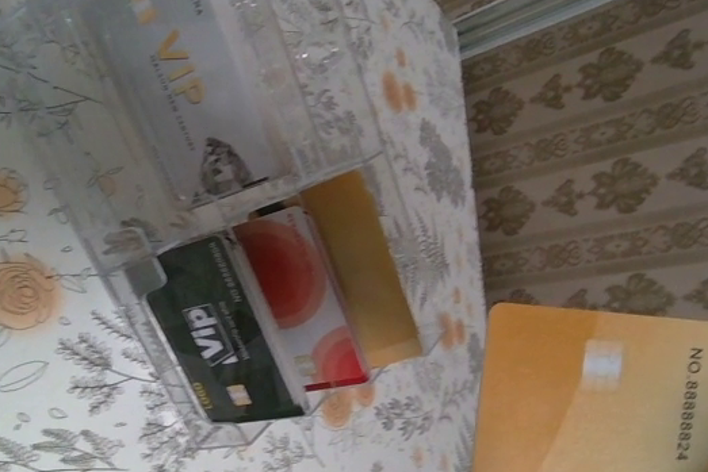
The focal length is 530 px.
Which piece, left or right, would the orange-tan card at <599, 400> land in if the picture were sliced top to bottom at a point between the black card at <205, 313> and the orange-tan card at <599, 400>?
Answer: right
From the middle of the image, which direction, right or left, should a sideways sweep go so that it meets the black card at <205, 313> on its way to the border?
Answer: left
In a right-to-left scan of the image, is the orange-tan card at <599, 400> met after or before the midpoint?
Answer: before
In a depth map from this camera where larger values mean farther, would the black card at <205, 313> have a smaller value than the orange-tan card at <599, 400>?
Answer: no
